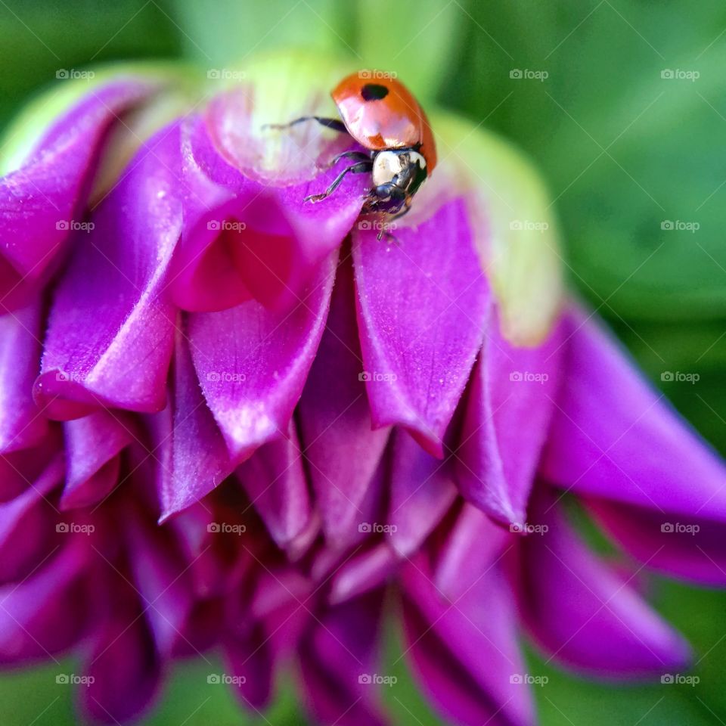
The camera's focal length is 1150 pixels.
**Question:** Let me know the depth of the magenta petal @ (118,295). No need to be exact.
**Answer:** 5 cm

